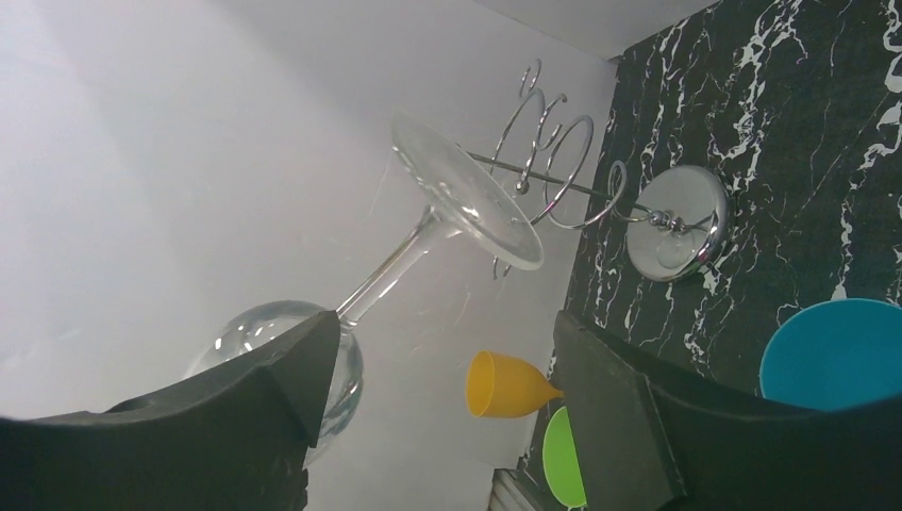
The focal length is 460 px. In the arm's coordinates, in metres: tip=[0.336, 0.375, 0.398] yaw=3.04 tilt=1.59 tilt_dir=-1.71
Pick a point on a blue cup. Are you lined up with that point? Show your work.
Blue cup: at (831, 361)
Where the gripper would land if lowered straight down: right of the picture
Gap right in the picture ≈ -0.012 m
Gap up in the picture ≈ 0.044 m
Picture right, in the arm's axes = (cos(yaw), sin(yaw)) = (cos(3.04), sin(3.04)) = (-0.995, 0.101)
Picture up, in the arm's axes = (-sin(yaw), cos(yaw)) = (-0.101, -0.995)
Move = gap right × picture right + gap up × picture up = -0.012 × (-0.995, 0.101) + 0.044 × (-0.101, -0.995) = (0.007, -0.045) m
Target = tip + move = (0.336, 0.375) + (0.007, -0.045) = (0.343, 0.330) m
Length of the move = √(0.007² + (-0.045)²) = 0.046 m
Lined up (within 0.02 m)? 0.046 ≥ 0.02, so no
